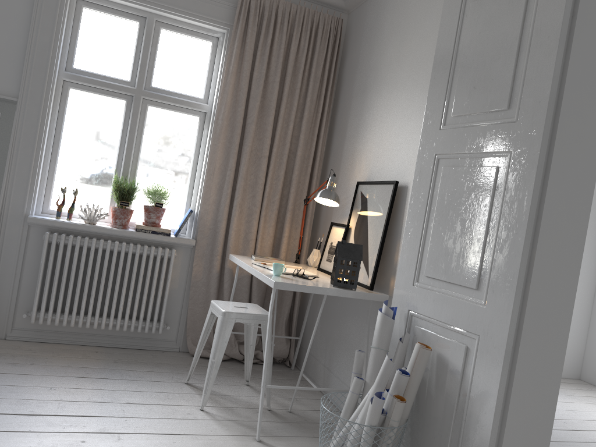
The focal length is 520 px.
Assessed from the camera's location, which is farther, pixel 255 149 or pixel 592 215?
pixel 592 215

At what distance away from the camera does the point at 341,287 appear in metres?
2.73

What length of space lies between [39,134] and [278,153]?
1.61 meters

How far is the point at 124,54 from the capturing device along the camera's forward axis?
143 inches

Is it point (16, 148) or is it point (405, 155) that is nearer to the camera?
point (405, 155)

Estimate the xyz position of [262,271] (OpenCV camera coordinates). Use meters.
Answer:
(-0.19, 0.27, 2.84)

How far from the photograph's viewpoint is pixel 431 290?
7.37 ft

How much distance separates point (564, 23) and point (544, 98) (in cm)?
27

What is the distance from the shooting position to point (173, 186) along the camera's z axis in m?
3.79

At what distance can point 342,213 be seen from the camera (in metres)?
3.55

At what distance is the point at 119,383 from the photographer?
9.65 feet

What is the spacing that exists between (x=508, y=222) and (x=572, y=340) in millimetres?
3753

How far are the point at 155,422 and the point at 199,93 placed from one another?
232 centimetres

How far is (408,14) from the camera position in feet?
10.2

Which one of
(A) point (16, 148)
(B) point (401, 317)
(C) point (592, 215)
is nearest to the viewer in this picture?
(B) point (401, 317)

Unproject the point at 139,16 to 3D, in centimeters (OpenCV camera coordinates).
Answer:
(-111, -144, 362)

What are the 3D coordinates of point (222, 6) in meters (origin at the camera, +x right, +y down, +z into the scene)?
(-0.54, -1.53, 3.68)

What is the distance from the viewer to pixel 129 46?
3.63 m

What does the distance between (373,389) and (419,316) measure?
0.41 m

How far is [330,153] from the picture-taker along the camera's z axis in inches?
155

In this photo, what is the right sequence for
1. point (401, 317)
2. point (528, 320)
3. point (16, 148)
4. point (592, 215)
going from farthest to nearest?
point (592, 215)
point (16, 148)
point (401, 317)
point (528, 320)

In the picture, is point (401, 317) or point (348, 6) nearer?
point (401, 317)

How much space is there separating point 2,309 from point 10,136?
1117mm
